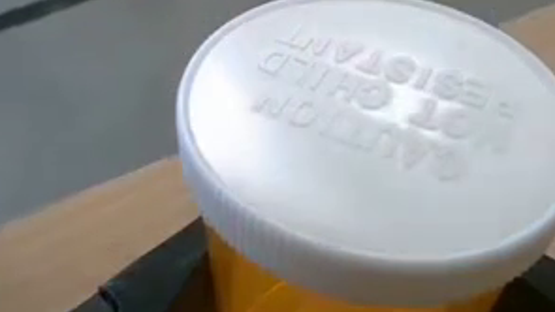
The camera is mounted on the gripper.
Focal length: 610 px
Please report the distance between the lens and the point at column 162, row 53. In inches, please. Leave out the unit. 62.2
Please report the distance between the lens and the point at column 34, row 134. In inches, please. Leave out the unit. 58.1
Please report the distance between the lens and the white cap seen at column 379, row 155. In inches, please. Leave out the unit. 2.4
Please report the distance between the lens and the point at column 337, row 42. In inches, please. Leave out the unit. 2.9
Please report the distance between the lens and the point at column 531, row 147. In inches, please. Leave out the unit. 2.5
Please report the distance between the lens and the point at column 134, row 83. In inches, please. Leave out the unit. 60.3
